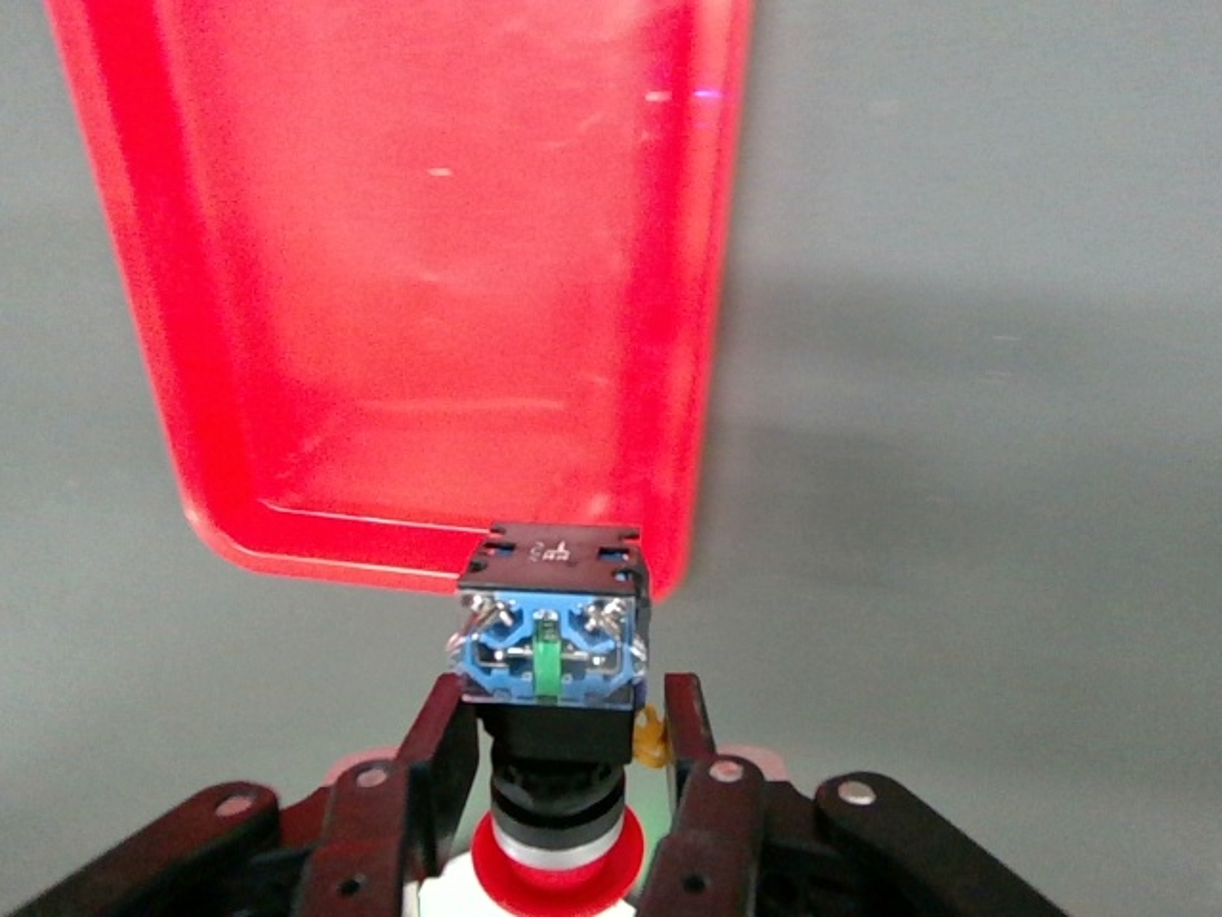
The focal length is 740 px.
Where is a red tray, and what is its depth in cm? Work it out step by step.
Location: (417, 230)
Opposite edges: (130, 297), (715, 297)
Apparent span = 715 - 130 = 585 px
Actual span ≈ 27.6 cm
Distance from the camera = focal length × actual span / apparent span = 740 × 27.6 / 585 = 34.9 cm
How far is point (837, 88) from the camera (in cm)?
29.6
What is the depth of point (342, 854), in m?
0.09
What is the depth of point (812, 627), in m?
0.42
